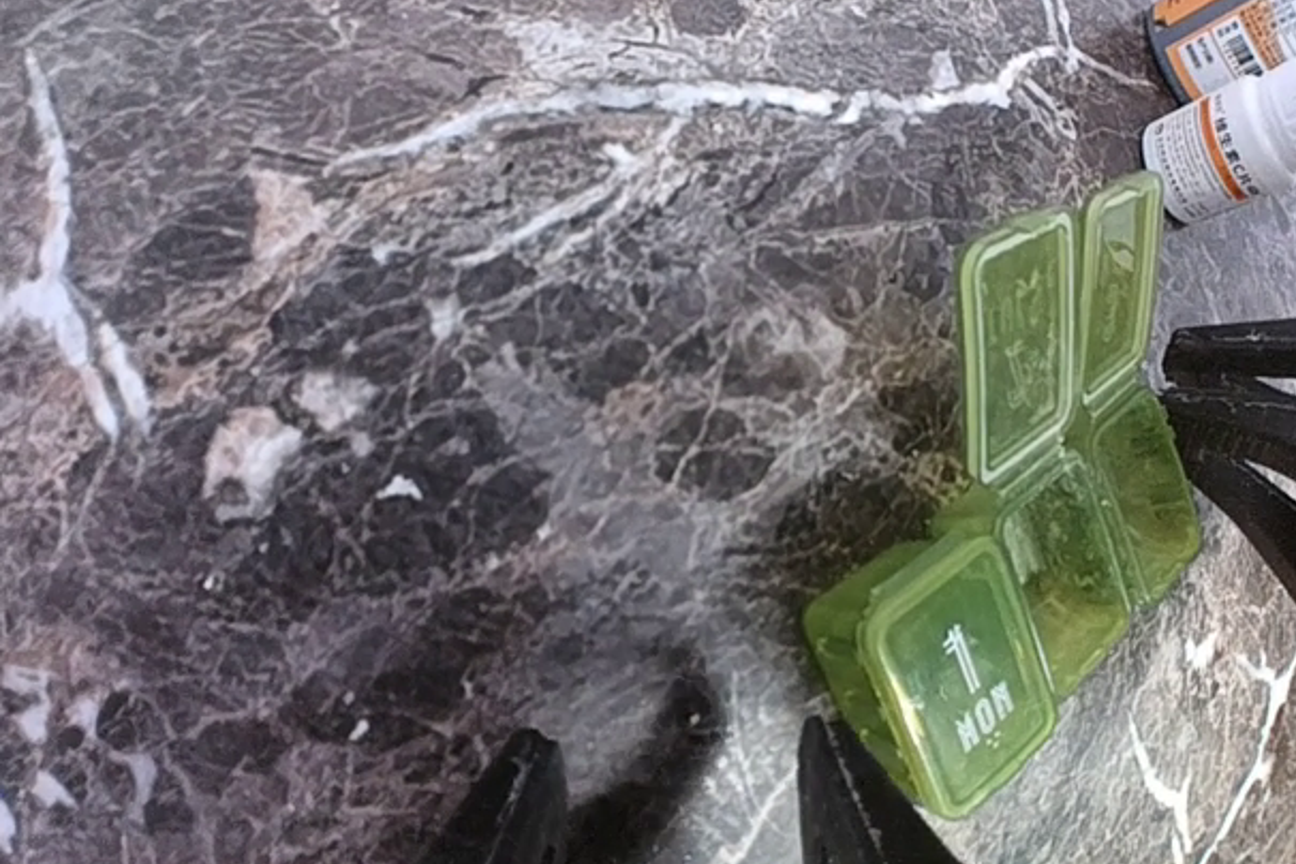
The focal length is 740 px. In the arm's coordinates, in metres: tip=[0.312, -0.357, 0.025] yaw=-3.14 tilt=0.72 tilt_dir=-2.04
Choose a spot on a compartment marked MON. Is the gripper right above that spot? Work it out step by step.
Compartment marked MON: pixel (957, 672)
Spot straight below the gripper: (656, 737)
Offset right in the picture ≈ 0.037 m
Offset up in the picture ≈ 0.010 m
Picture right, in the arm's axes = (cos(yaw), sin(yaw)) = (cos(-3.14), sin(-3.14)) = (-1.000, -0.002)
Picture up, in the arm's axes = (-sin(yaw), cos(yaw)) = (0.002, -1.000)
Move = offset right * picture right + offset up * picture up = 0.037 * (-1.000, -0.002) + 0.010 * (0.002, -1.000) = (-0.037, -0.010) m
Target = tip + move = (0.312, -0.357) + (-0.037, -0.010) = (0.275, -0.367) m
Length of the move = sqrt((-0.037)^2 + (-0.010)^2) = 0.038 m
Lined up (within 0.02 m)? 0.038 >= 0.02, so no
